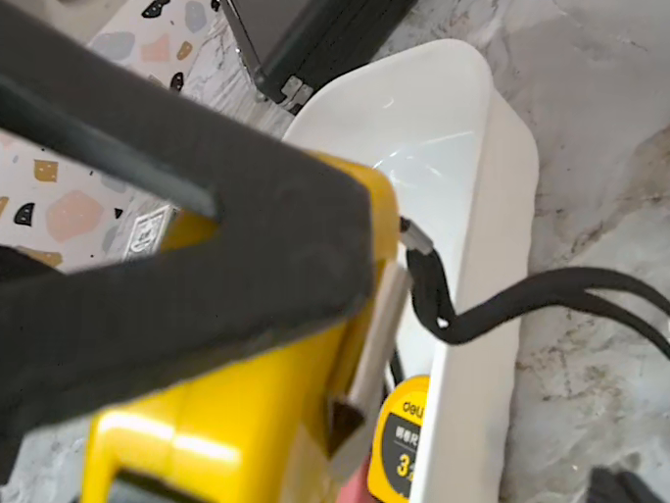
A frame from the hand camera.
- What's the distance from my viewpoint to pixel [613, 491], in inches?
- Around 3.8 inches.
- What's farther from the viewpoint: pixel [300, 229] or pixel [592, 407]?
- Pixel [592, 407].
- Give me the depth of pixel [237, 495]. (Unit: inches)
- Around 2.9 inches.
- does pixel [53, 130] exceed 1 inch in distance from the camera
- Yes.
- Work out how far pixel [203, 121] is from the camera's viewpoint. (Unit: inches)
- Around 2.7 inches.
